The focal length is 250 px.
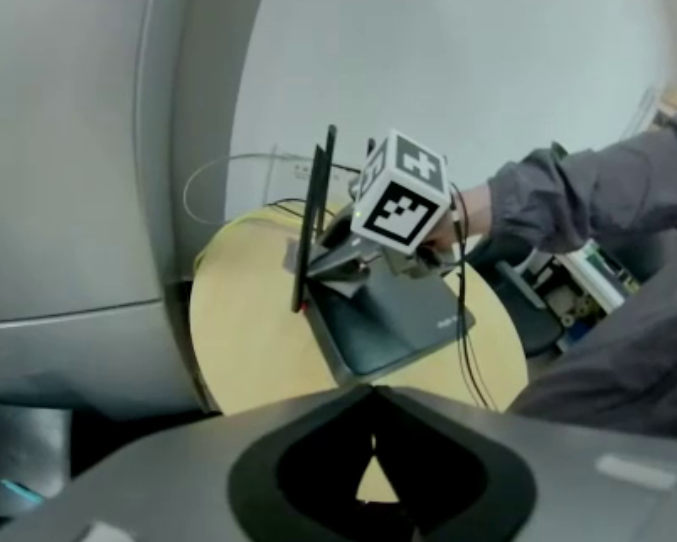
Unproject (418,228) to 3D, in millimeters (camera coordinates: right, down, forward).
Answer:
(72, -39, 221)

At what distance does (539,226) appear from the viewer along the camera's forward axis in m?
0.211

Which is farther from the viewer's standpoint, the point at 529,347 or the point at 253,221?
the point at 529,347

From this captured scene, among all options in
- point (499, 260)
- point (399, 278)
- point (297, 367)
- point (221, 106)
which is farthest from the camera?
point (499, 260)

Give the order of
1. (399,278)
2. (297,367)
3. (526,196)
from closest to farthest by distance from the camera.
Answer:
(526,196) < (297,367) < (399,278)

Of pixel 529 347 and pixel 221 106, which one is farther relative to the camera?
pixel 529 347

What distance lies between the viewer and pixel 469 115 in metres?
0.557

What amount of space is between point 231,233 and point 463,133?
0.632 meters

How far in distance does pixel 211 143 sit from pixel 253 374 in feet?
2.164

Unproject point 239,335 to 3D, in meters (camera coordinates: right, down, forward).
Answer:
(-0.119, 0.077, 0.296)

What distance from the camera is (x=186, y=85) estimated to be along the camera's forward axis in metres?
0.526

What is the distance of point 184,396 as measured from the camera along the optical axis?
53.6 cm

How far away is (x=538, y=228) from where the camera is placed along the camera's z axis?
0.695ft

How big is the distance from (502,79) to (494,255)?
77.2 cm

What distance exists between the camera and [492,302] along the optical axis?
503mm

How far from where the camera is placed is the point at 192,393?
1.786 ft

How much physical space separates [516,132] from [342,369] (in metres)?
0.835

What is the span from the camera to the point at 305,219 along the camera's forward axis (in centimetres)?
24.6

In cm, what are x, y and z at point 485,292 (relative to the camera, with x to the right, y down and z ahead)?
(33.7, 4.9, 52.5)

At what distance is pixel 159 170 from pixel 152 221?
149mm

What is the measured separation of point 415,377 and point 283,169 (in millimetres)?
505

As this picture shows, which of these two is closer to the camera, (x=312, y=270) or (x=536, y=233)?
(x=536, y=233)

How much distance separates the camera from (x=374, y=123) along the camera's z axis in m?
0.537
